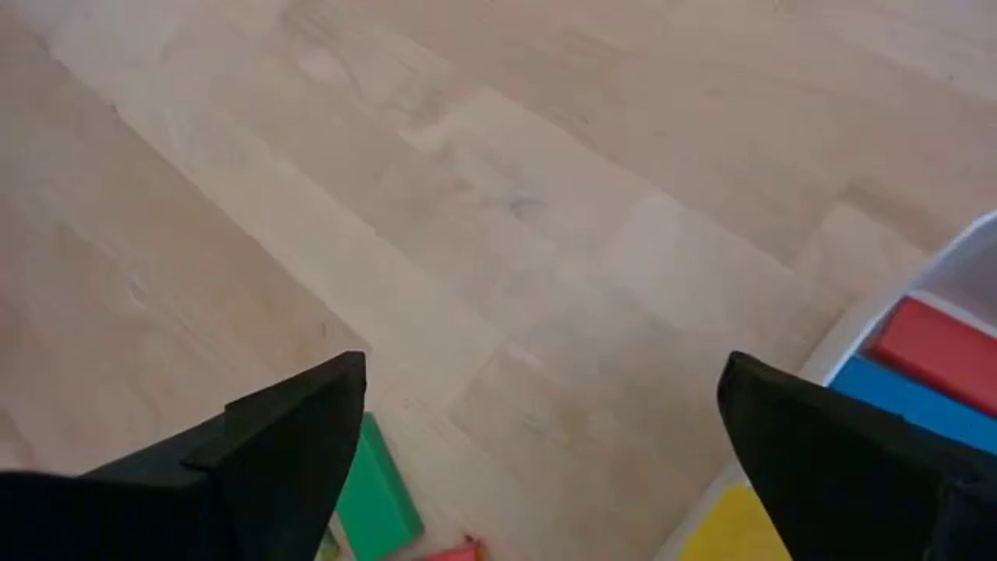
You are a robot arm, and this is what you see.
Operator: Please say if the red bar at x=937, y=349 is on the left or right of the tool.
Robot: Right.
Operator: How far in front of the tool tip does the red bar at x=937, y=349 sit along the tool axis, ignoring sideways offset?
Robot: 5.6 centimeters.
